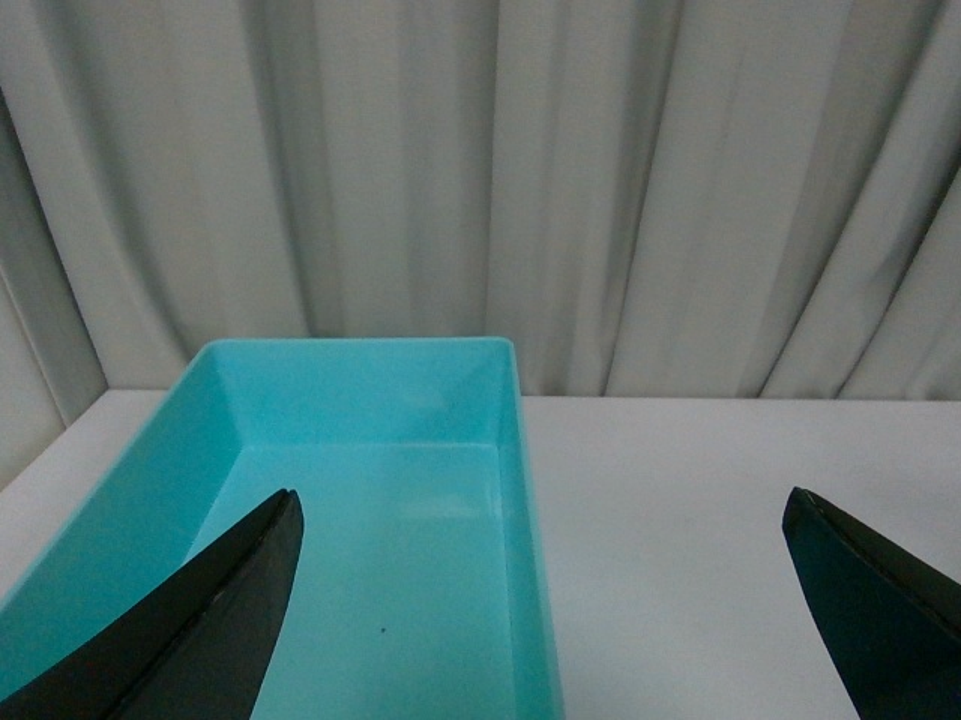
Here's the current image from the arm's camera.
**How much approach distance remains between the fingertips and the turquoise bin at pixel (518, 452)? Measure in centimetres. Tell me briefly.**
Approximately 21.6 centimeters.

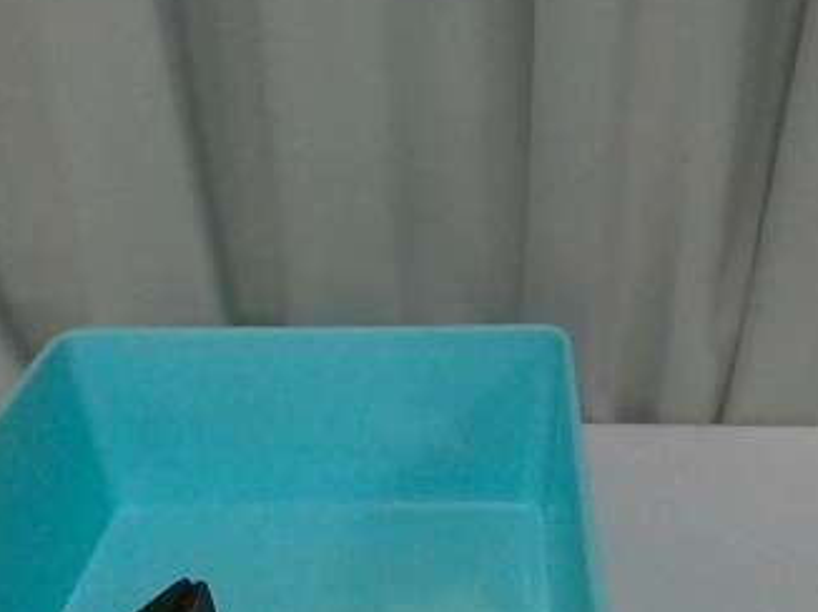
**How much approach distance remains between the fingertips and the rectangular turquoise plastic bin at pixel (339, 517)? Measure in centimetres. Tell me briefly.**
Approximately 32.8 centimeters.

